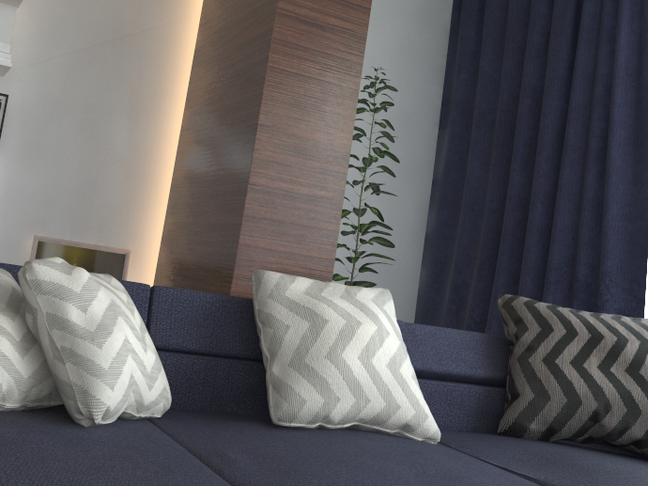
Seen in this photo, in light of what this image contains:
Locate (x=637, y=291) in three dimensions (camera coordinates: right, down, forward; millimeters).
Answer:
(1344, 202, 3697)

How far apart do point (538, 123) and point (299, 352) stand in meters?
2.68

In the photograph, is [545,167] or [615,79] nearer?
[615,79]

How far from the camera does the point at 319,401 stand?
83.5 inches

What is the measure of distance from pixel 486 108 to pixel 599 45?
33.0 inches

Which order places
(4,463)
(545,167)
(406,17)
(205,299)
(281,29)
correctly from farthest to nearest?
(406,17), (545,167), (281,29), (205,299), (4,463)

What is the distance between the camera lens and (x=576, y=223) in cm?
404

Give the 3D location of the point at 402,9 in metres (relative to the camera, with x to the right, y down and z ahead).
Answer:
(0.48, -1.42, 4.96)

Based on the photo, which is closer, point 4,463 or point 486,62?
point 4,463

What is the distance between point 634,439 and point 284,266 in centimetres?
148

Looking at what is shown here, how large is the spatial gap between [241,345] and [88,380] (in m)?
0.64

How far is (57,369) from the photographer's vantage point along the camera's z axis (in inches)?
69.4

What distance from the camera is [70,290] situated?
1817 millimetres

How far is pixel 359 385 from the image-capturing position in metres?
2.19

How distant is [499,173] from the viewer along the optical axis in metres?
4.55

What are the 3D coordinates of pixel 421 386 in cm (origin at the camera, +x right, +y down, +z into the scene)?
(29, 43, 260)

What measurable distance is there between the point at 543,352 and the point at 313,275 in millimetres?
1133

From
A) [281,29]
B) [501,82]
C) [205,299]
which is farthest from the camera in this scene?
[501,82]

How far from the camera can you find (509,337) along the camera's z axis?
281cm

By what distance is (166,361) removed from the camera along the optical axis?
2.21m

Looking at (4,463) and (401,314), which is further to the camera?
(401,314)

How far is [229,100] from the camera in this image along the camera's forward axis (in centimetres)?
374

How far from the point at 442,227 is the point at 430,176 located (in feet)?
1.18
